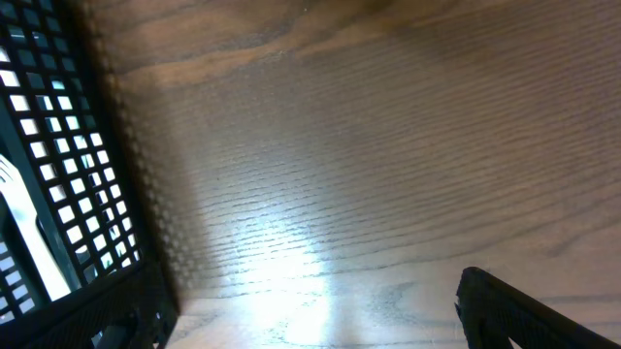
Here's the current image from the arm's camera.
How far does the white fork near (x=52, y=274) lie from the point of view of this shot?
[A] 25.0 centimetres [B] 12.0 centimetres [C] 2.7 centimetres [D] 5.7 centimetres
A

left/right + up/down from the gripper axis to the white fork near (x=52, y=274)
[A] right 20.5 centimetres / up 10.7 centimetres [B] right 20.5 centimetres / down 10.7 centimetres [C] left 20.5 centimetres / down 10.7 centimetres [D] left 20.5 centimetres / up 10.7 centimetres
C

